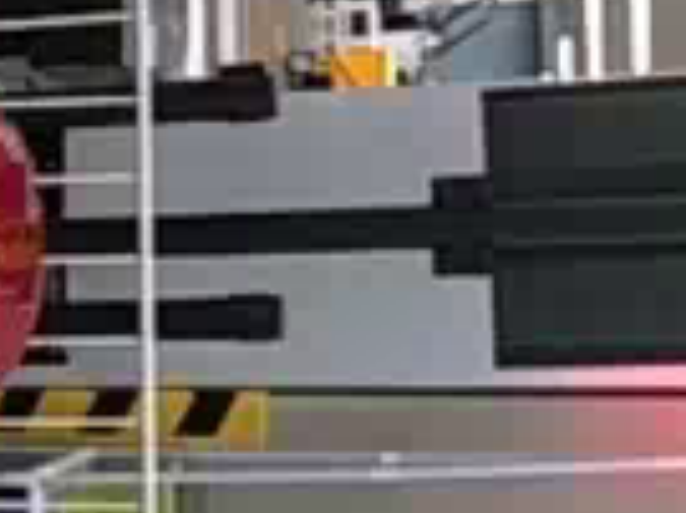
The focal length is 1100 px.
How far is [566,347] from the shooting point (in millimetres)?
1313

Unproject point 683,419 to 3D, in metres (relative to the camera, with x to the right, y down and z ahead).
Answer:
(0.566, 0.276, 1.963)

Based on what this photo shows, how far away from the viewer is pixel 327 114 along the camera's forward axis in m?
1.946

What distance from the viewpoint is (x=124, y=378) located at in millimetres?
2022

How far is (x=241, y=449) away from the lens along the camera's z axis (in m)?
1.958

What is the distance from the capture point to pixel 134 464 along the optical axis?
1.912 m

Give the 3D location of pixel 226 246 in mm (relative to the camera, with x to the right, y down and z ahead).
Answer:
(-137, -12, 1252)

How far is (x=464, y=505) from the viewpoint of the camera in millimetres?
1962

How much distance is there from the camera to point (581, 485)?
194.8cm

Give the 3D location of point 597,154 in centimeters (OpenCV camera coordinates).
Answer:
(28.7, -11.8, 132.7)

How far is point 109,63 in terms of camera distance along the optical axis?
221.9cm

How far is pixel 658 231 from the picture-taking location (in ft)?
4.103
